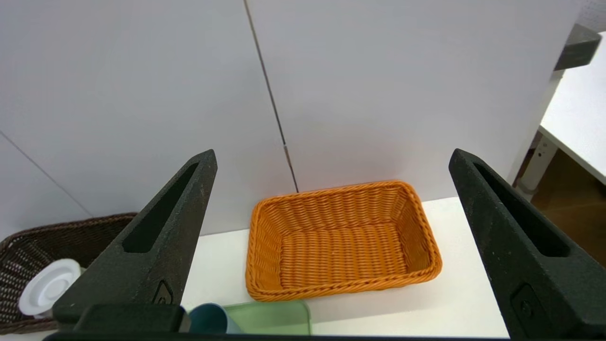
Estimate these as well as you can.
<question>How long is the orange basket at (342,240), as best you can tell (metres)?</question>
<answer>0.299m.</answer>
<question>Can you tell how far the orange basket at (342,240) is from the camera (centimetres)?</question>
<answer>59.3cm.</answer>
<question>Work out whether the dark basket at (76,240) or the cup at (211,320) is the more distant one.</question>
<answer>The dark basket.</answer>
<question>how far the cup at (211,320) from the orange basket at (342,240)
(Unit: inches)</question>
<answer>10.5in.</answer>
